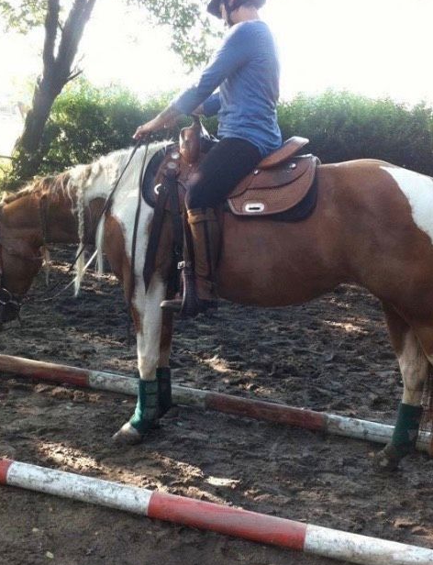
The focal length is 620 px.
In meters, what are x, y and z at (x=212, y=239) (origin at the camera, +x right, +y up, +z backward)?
(-0.02, 0.25, -3.65)

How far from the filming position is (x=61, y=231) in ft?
14.4

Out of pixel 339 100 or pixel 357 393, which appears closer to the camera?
pixel 357 393

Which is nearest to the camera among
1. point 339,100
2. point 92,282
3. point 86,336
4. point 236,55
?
point 236,55

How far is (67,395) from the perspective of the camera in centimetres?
472

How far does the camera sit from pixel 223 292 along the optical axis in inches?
153

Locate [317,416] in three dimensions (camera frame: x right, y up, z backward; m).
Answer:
(0.69, -0.91, -4.24)

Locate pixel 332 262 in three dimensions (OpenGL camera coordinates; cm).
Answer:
(66, 11, -358)

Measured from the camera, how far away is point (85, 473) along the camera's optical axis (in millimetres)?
3563

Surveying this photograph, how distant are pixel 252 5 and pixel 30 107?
10.7 m

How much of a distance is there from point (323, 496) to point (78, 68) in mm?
12692

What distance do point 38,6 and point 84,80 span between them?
20.0ft

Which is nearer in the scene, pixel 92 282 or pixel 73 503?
pixel 73 503

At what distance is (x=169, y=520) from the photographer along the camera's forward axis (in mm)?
2927

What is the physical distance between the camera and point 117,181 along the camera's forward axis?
13.2ft

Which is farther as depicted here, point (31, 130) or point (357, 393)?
point (31, 130)

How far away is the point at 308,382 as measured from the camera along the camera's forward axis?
545 centimetres

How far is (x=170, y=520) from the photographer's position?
291cm

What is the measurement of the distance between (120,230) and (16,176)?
32.0 ft

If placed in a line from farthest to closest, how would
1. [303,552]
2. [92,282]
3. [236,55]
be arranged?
[92,282], [236,55], [303,552]

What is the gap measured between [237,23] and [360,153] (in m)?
8.93

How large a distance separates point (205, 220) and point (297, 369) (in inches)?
101

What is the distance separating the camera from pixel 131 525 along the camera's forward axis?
3.04m
